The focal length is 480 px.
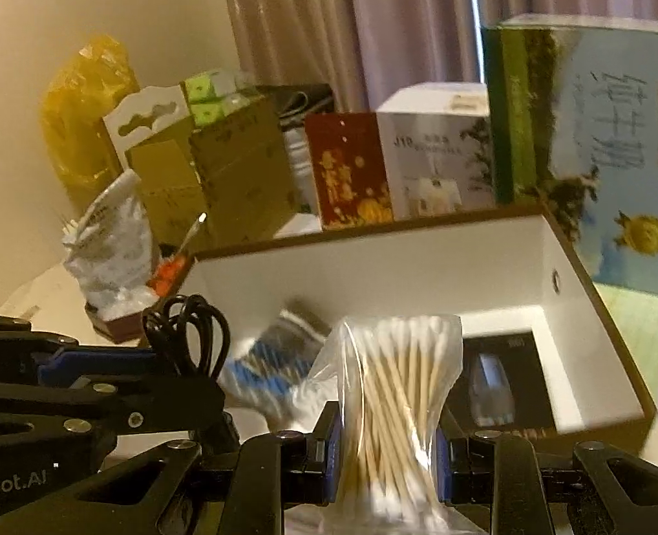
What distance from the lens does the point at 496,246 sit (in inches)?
16.80

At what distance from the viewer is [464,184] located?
0.507 m

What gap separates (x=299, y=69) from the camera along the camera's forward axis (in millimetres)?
1786

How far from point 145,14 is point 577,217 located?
5.739 feet

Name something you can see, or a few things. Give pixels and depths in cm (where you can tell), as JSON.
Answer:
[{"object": "cable", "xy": [189, 332]}, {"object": "yellow bag", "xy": [85, 109], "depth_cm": 133.6}, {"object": "black device box", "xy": [498, 381], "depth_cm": 33.8}]

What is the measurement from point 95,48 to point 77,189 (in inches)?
19.21

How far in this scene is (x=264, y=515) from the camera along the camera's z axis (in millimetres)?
66

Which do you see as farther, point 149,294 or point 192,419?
point 149,294

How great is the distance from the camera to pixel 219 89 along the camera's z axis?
1.381 metres

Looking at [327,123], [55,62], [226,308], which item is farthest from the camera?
[55,62]

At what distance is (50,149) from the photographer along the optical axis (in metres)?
1.419

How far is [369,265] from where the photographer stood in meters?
0.453

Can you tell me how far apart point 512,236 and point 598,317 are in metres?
0.150

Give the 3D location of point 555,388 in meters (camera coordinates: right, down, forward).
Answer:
(0.190, 0.101, 0.367)

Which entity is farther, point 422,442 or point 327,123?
point 327,123

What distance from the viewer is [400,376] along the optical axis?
13.6 centimetres

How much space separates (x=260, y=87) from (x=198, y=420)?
6.134ft

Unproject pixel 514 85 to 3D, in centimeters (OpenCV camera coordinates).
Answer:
(16.9, -17.3, 40.7)
